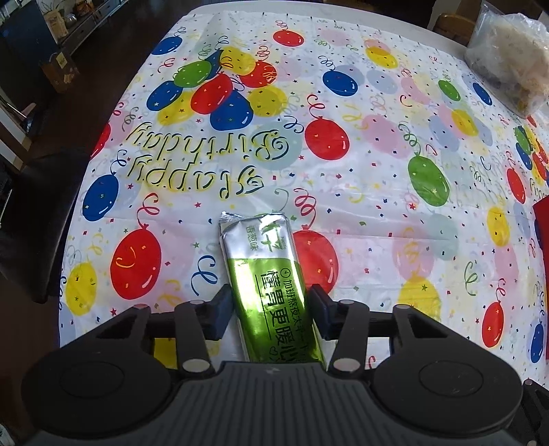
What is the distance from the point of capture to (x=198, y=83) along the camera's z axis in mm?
233

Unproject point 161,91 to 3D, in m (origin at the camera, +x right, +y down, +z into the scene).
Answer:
(-0.119, -0.149, 0.231)

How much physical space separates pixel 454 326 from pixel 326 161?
0.580 feet

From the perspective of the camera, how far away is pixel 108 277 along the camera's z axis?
167mm

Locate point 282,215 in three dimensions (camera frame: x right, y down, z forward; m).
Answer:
(0.006, -0.008, 0.157)

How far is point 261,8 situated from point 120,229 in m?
0.40

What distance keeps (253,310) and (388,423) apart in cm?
10.6

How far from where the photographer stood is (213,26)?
0.28 metres

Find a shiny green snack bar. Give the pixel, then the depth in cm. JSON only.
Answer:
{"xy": [271, 285], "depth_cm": 14.3}

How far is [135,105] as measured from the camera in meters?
0.23

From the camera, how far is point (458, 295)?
0.17 m

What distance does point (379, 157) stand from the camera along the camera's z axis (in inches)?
8.16

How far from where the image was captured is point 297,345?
13.4 centimetres

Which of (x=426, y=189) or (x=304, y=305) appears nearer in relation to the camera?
(x=304, y=305)

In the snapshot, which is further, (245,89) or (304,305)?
(245,89)

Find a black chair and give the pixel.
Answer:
(38, 223)

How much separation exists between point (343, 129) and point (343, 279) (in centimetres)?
13.4

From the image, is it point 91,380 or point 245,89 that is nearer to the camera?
point 91,380

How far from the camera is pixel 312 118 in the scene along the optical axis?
0.22 m
